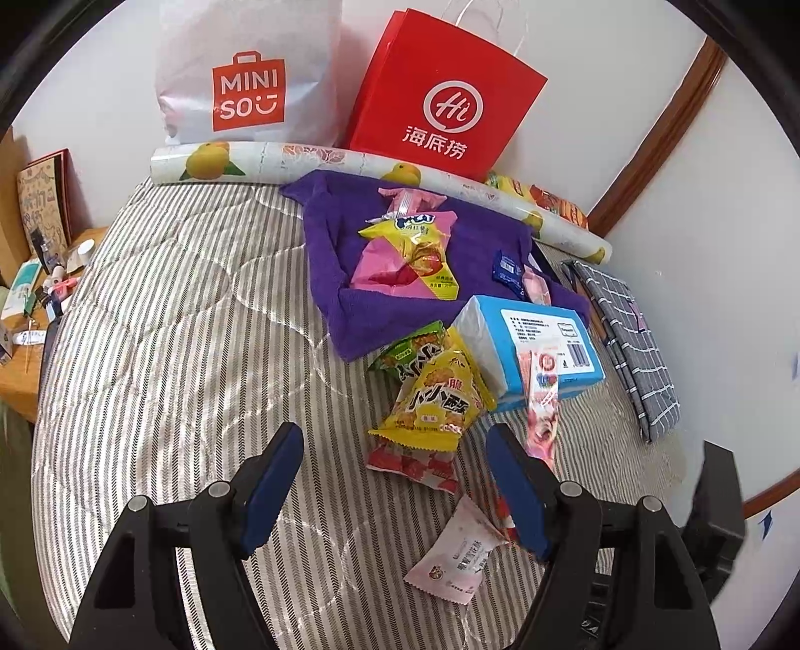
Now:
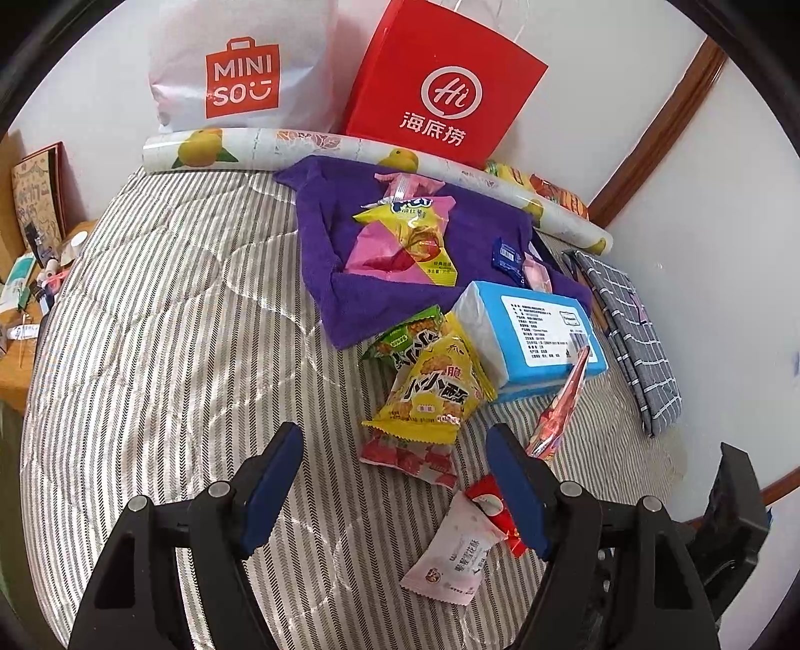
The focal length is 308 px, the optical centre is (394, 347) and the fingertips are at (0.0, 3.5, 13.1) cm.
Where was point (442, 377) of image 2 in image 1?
[445, 388]
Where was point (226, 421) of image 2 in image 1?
[238, 429]
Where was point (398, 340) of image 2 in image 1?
[403, 353]
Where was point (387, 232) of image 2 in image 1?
[391, 248]
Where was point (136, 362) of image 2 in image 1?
[149, 372]
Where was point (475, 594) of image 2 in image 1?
[475, 594]
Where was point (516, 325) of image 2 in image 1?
[515, 337]
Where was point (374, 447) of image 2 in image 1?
[380, 455]
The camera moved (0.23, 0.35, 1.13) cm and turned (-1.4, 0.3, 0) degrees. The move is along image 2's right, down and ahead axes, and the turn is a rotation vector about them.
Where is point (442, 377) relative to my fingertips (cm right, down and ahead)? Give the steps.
Same point in image 1: (445, 388)
Lens distortion: small
With the camera's turn undone = (445, 388) rotated by (1.4, -0.3, 0) degrees = (443, 380)
Disparity in y = 380 - 377 = 3 px, too small to triangulate
Estimated depth ~ 16.6 cm
Right of the camera = (x - centre x) * depth / focal length = (442 - 394) * 16.6 / 308 = 2.6 cm
Down from the camera = (y - centre y) * depth / focal length = (377 - 347) * 16.6 / 308 = 1.6 cm
Offset = (right, down, depth) - fingertips = (2.6, 1.6, 16.6) - (0.0, 3.5, 13.1) = (2.6, -1.9, 3.5) cm
Would the fingertips close on that exact spot? no
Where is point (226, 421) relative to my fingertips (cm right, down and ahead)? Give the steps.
Same point in image 1: (238, 429)
Lens distortion: too large to triangulate
Estimated depth ~ 17.1 cm
Right of the camera ~ -10.7 cm
Down from the camera ~ 4.7 cm
Offset = (right, down, depth) - fingertips = (-10.7, 4.7, 17.1) - (0.0, 3.5, 13.1) = (-10.7, 1.2, 4.0) cm
Would the fingertips close on that exact spot? no
